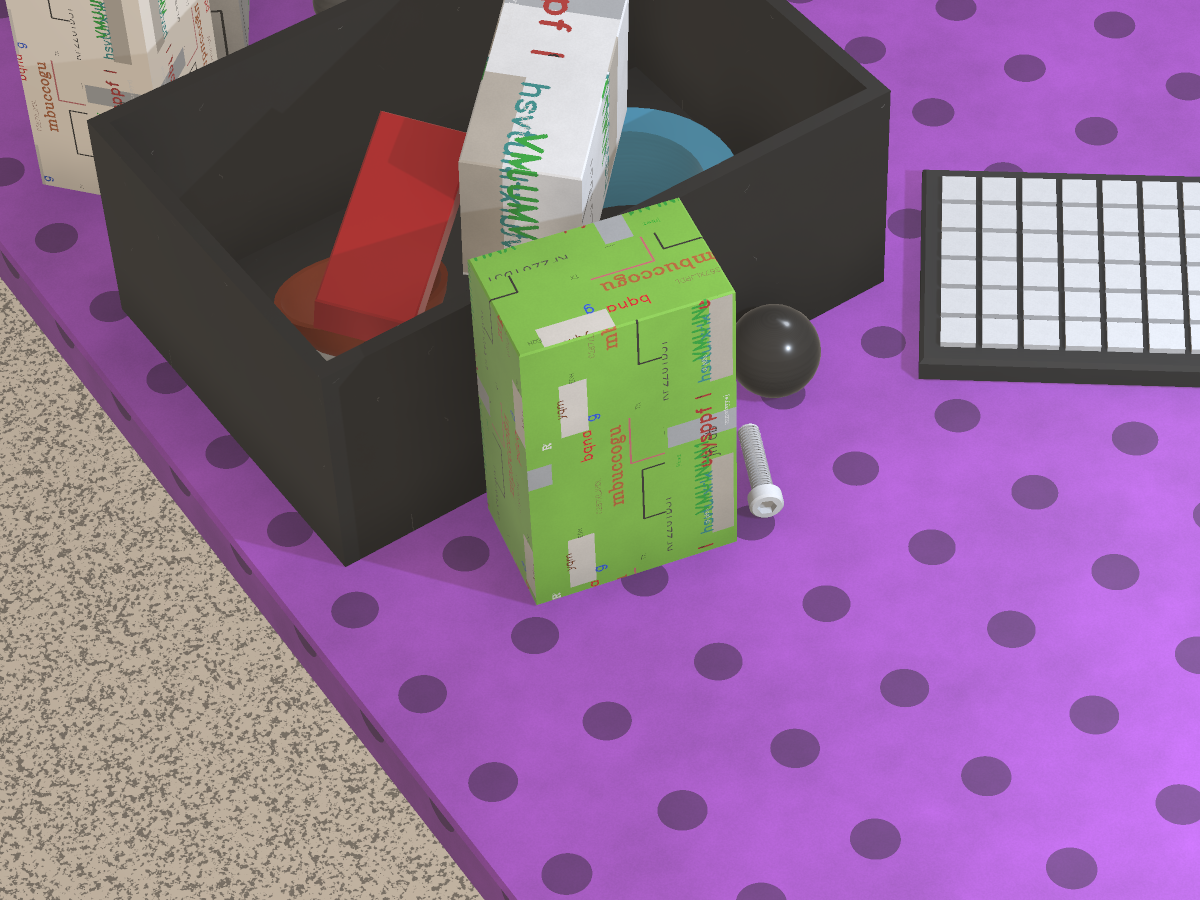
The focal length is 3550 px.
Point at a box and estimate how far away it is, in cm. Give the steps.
Location: (607, 398)
Endpoints: (480, 412), (735, 390)
Size in the image = sqrt((735 - 480)**2 + (412 - 390)**2) = 256 px
True size ~ 11.3 cm
Depth = focal length * true size / size in the image = 3550 * 11.3 / 256 = 156.7 cm
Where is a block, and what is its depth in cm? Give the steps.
Location: (392, 229)
Endpoints: (344, 215), (444, 247)
Size in the image = sqrt((444 - 344)**2 + (247 - 215)**2) = 105 px
True size ~ 4.7 cm
Depth = focal length * true size / size in the image = 3550 * 4.7 / 105 = 158.9 cm
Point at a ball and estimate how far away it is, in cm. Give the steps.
Location: (776, 351)
Endpoints: (778, 304), (778, 397)
Size in the image = 397 - 304 = 93 px
True size ~ 4.2 cm
Depth = focal length * true size / size in the image = 3550 * 4.2 / 93 = 160.3 cm
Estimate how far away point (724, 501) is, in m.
1.54
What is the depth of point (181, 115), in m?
1.61
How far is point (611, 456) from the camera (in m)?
1.49
